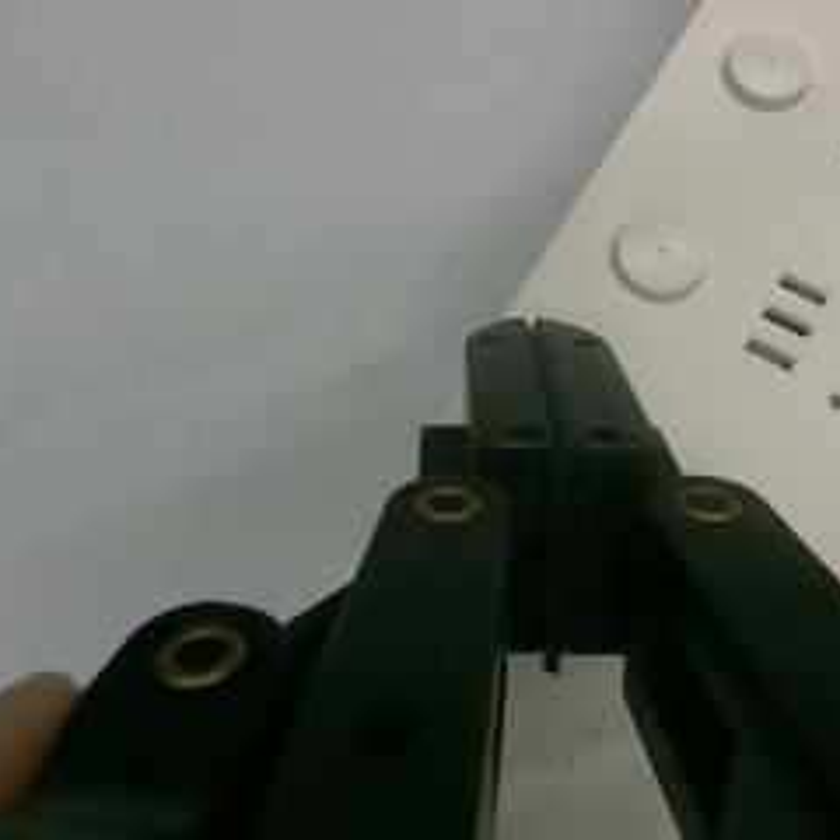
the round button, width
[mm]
15 mm

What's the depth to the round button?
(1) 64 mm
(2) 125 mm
2

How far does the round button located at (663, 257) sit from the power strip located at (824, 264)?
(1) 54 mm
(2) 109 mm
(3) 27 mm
3

